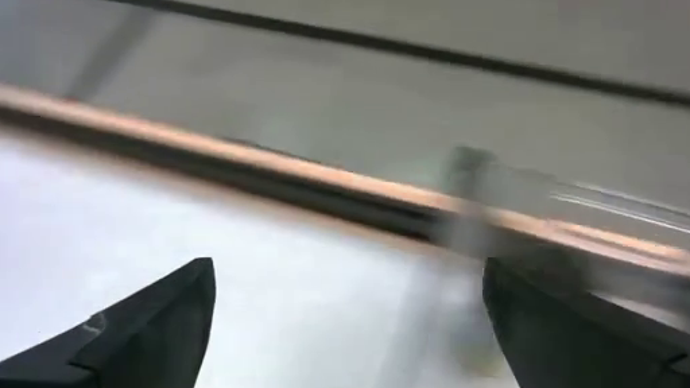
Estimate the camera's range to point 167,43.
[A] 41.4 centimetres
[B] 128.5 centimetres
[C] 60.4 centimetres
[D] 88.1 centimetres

B

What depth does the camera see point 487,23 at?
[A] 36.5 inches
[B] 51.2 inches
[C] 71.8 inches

B

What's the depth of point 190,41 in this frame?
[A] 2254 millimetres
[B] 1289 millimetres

B

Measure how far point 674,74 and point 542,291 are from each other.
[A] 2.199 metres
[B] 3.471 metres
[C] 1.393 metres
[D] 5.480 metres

C

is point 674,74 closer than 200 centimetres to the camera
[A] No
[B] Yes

B

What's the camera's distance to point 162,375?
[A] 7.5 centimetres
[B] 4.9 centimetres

A

